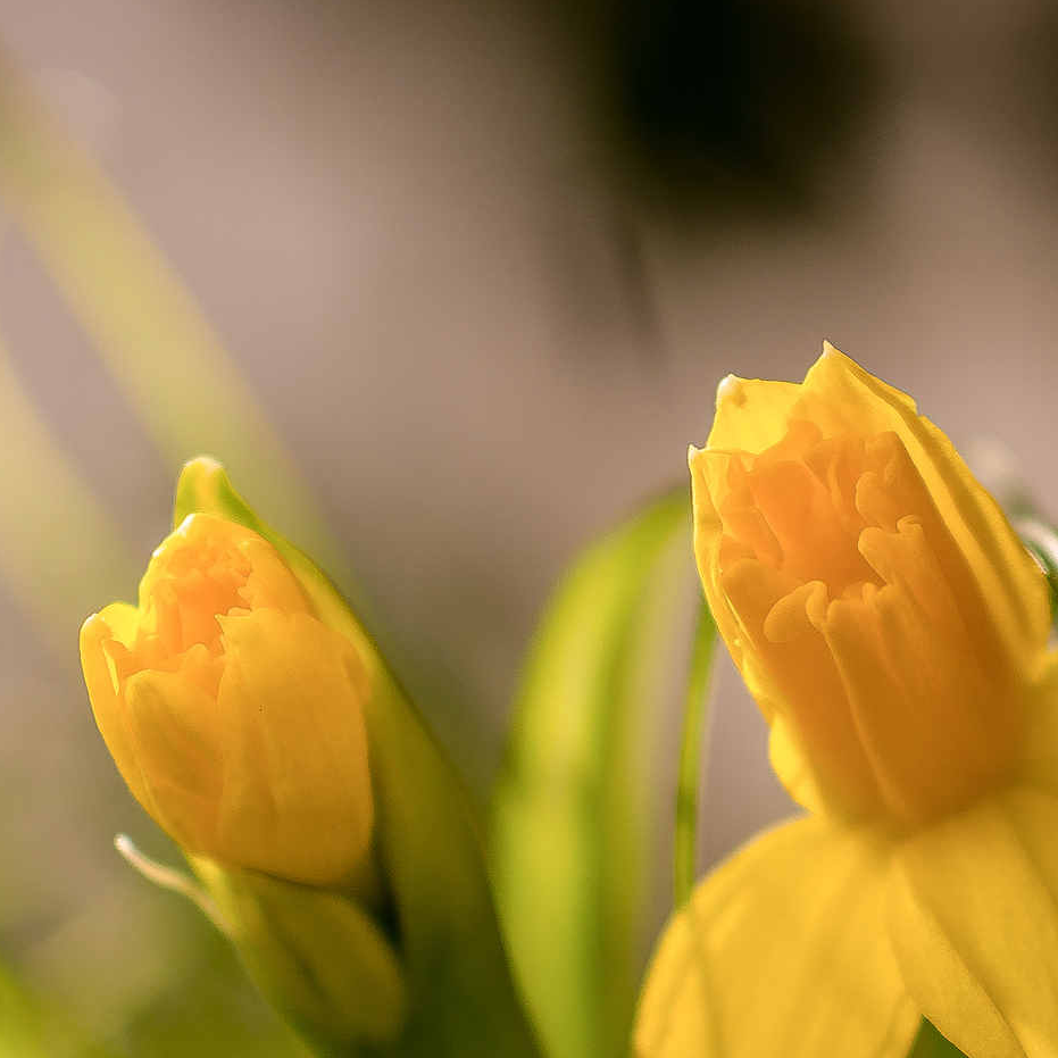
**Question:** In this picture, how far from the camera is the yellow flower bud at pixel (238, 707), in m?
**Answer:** around 0.092 metres

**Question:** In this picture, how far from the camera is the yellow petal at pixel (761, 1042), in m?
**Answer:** around 0.096 metres

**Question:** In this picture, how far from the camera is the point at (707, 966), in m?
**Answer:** around 0.097 metres

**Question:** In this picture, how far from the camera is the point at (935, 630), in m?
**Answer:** around 0.094 metres

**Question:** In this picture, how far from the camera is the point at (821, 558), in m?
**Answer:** around 0.093 metres

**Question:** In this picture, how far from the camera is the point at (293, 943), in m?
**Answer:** around 0.101 metres

